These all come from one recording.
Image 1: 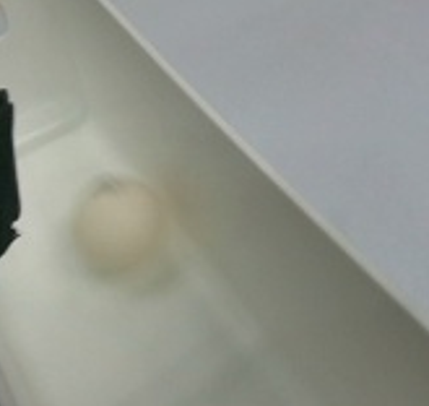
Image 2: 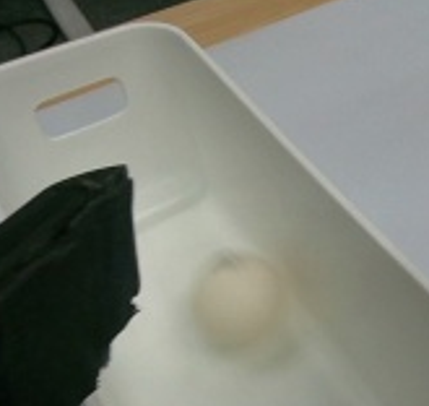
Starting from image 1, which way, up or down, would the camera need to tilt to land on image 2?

up

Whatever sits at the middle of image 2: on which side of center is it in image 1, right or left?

left

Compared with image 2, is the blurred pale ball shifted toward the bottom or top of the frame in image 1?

top

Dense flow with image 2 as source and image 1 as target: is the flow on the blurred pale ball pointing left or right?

left

